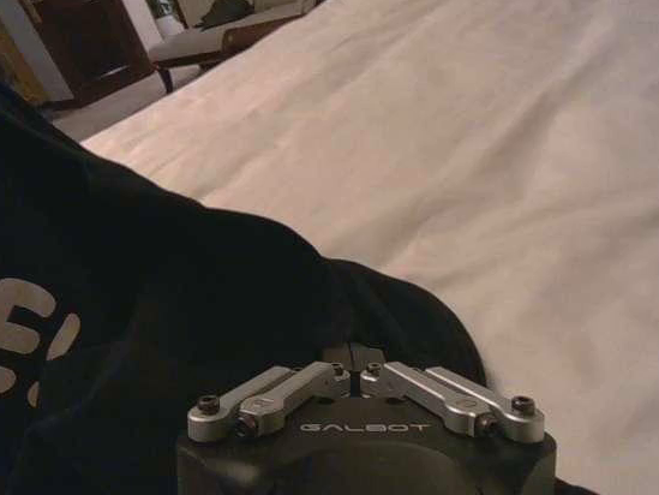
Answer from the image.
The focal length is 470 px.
the spot at pixel <71, 42> minus the chaise located at <197, 45> depth (metres) = 0.78
the chaise located at <197, 45> / the spot at pixel <582, 173> distance (metres) = 3.44
viewer distance to the spot at pixel <593, 198> (metres) = 0.30
the spot at pixel <382, 48> → the wooden door located at <73, 22> length (metres) = 4.36
camera-to-wooden door located at <73, 22> distance (metres) = 4.04
the spot at pixel <221, 282> camera depth (metres) = 0.25
